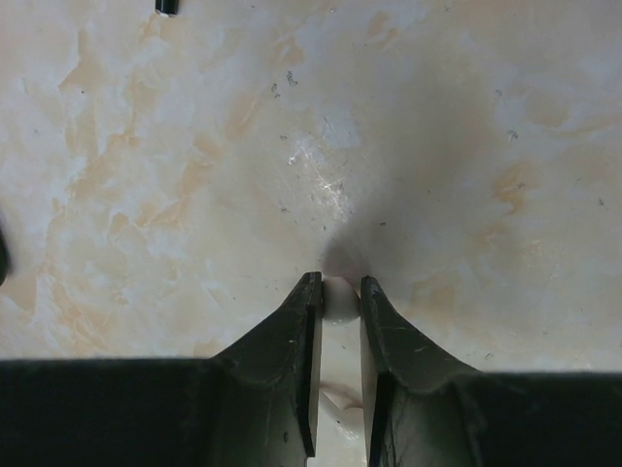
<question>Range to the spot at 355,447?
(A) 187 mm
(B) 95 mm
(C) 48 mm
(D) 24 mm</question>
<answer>(A)</answer>
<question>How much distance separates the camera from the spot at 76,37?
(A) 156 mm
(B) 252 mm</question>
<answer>(A)</answer>
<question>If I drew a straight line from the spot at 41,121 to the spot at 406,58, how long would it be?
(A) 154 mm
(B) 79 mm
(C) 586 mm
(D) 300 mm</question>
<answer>(A)</answer>
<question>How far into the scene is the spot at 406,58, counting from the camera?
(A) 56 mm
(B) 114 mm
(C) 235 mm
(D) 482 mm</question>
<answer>(B)</answer>
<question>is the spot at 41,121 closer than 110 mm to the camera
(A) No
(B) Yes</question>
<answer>(A)</answer>
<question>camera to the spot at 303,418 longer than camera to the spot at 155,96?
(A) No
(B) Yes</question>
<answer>(A)</answer>
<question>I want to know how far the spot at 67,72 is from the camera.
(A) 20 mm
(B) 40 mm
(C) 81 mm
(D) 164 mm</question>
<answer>(D)</answer>
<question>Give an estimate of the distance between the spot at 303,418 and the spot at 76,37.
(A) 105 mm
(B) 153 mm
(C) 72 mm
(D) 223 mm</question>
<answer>(B)</answer>
